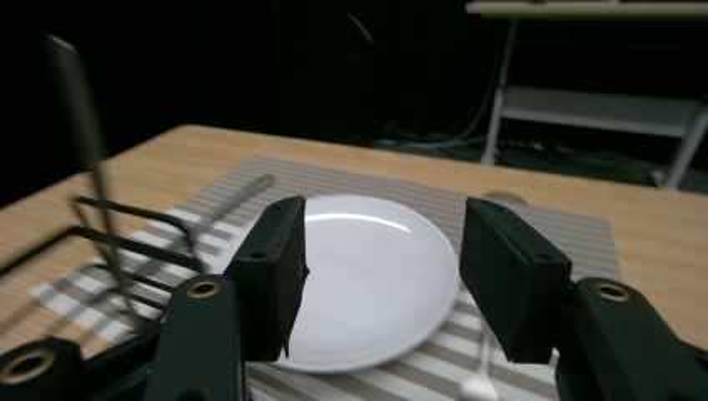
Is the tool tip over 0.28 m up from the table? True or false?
false
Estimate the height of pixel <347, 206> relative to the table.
Measured up from the table, pixel <347, 206> is at 0.015 m.
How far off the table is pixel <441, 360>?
Pixel <441, 360> is 0.000 m above the table.
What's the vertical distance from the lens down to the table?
The camera is 0.222 m above the table.
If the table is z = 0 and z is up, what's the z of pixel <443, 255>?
Measured up from the table, pixel <443, 255> is at 0.016 m.
